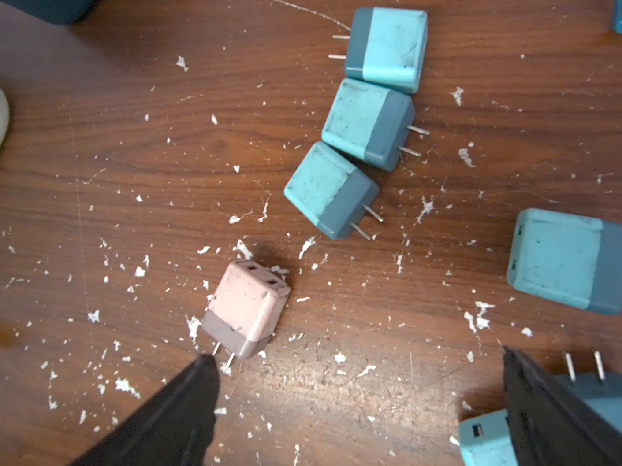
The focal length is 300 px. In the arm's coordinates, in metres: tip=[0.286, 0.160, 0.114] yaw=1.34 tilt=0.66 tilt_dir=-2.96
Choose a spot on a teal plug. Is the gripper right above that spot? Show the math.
Teal plug: pixel (329, 189)
Going straight down, the gripper lands at: (395, 310)
Gap right in the picture ≈ -0.034 m
Gap up in the picture ≈ 0.069 m
Picture right, in the arm's axes = (cos(yaw), sin(yaw)) = (cos(1.34), sin(1.34)) = (0.229, 0.973)
Picture up, in the arm's axes = (-sin(yaw), cos(yaw)) = (-0.973, 0.229)
Move = gap right × picture right + gap up × picture up = -0.034 × (0.229, 0.973) + 0.069 × (-0.973, 0.229) = (-0.075, -0.017) m
Goal = tip + move = (0.286, 0.160) + (-0.075, -0.017) = (0.211, 0.143) m
Length of the move = √((-0.075)² + (-0.017)²) = 0.077 m
Lined up (within 0.02 m)? 0.077 ≥ 0.02, so no
